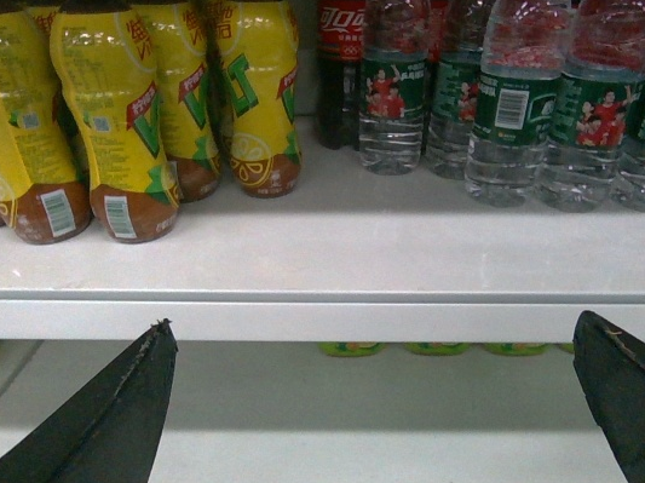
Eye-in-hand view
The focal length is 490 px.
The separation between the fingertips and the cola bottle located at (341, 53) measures 17.4 inches.
